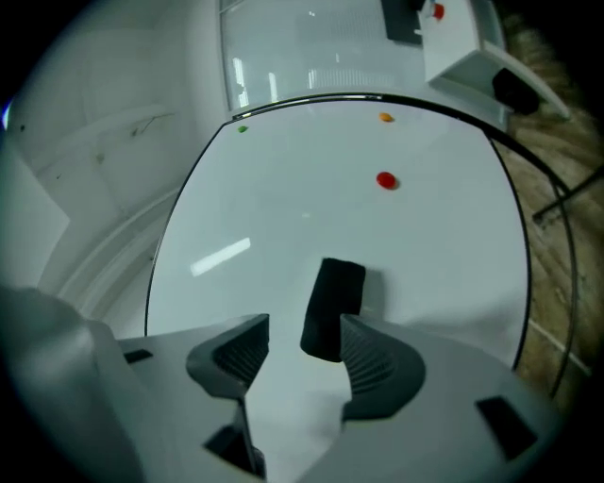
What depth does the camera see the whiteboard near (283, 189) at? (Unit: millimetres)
240

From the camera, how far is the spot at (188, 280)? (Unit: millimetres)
244

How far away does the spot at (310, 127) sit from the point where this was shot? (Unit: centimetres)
27

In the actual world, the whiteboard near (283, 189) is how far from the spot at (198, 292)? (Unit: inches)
10

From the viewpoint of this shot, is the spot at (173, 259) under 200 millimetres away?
no

